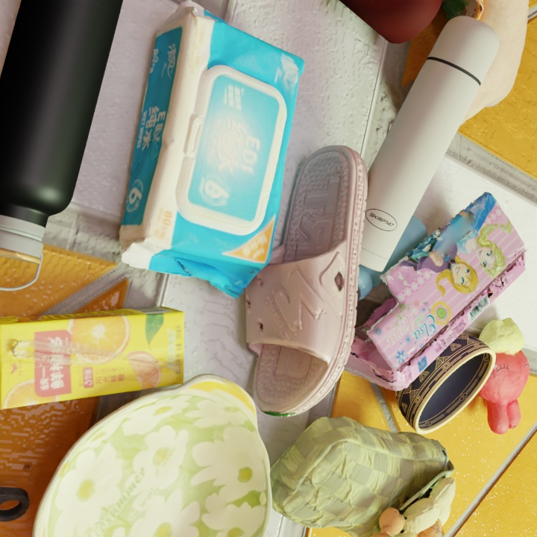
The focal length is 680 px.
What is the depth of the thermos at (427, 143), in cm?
59.4
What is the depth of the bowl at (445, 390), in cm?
70.3
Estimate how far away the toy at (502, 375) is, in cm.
80.0
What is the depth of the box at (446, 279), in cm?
67.4
